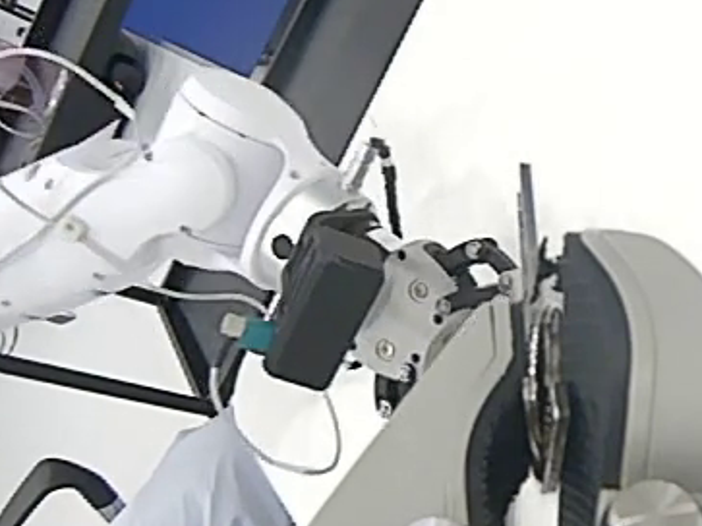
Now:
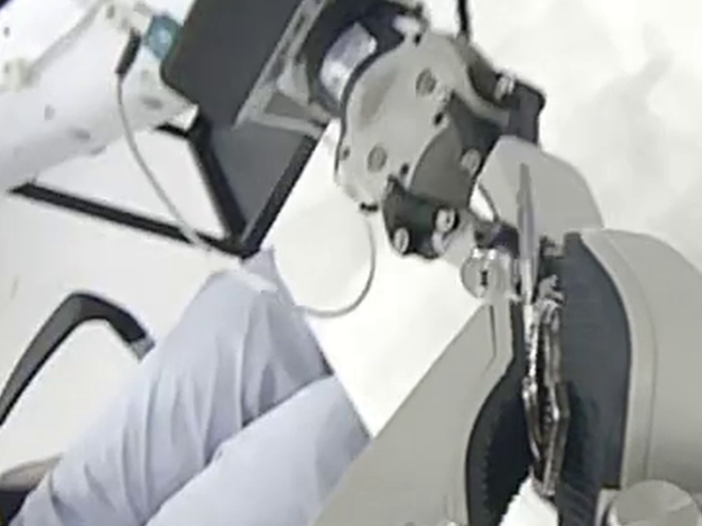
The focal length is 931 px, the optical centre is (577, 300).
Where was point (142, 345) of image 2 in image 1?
[111, 508]
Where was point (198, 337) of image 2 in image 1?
[166, 494]
